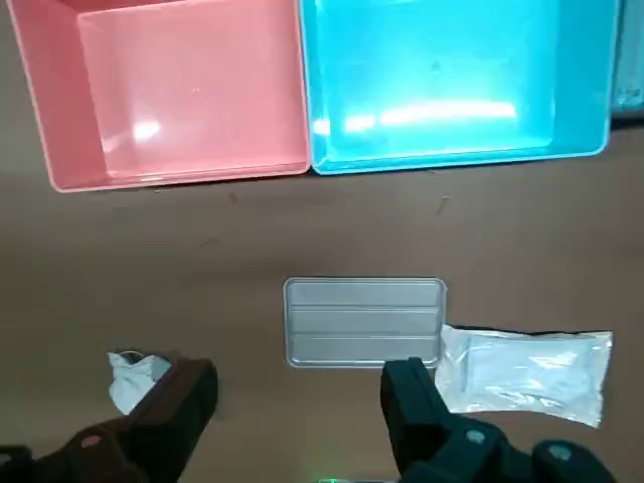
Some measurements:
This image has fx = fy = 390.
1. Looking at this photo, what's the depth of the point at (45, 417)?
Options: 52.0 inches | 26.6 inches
26.6 inches
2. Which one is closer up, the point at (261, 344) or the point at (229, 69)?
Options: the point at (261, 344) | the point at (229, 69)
the point at (229, 69)
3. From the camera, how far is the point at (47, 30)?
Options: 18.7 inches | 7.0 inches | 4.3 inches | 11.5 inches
18.7 inches
